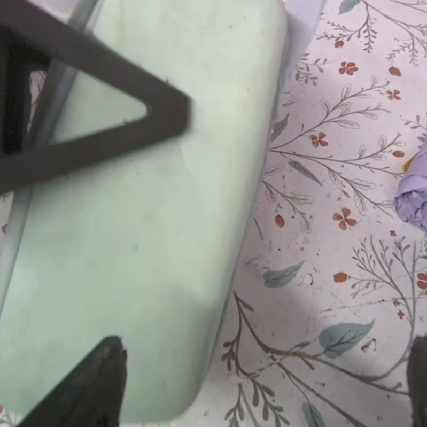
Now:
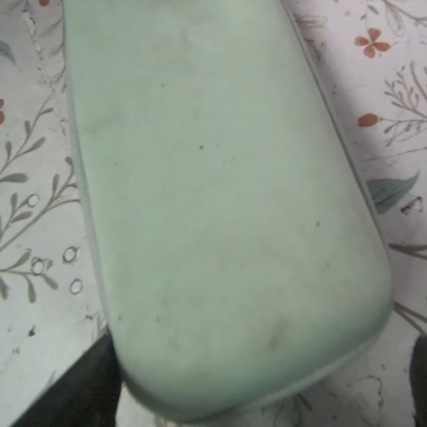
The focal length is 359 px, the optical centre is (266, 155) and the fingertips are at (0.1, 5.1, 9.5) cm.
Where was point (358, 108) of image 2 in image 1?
[333, 267]
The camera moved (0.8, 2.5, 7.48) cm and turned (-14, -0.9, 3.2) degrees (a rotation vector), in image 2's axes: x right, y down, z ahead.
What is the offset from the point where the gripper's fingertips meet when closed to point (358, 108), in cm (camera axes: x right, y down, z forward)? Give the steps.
Same point in image 1: (333, 267)
Lens distortion: small, but non-square pixels can throw off triangulation
Estimated depth ≈ 15.0 cm
Right of the camera ≈ 3.8 cm
Down from the camera ≈ -1.8 cm
From the fingertips = (right, down, depth) - fingertips = (3.8, -1.8, 15.0) - (0.1, 5.1, 9.5) = (3.7, -6.9, 5.5) cm
Between the fingers? no
